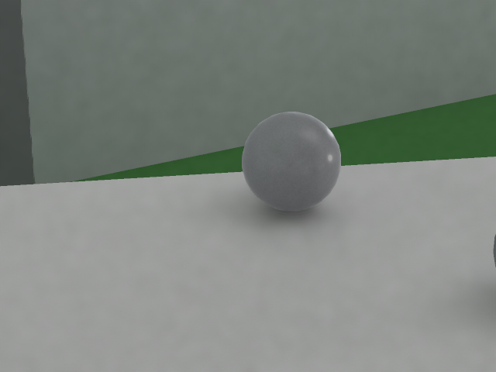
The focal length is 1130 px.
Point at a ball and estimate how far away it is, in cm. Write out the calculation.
Pixel: (291, 161)
Endpoints: (291, 111), (291, 211)
Apparent size = 211 - 111 = 100 px
Real size: about 4.2 cm
Depth = focal length * real size / apparent size = 1130 * 4.2 / 100 = 47.5 cm
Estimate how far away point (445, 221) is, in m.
0.481
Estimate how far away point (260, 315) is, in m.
0.408
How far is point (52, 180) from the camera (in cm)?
415.8
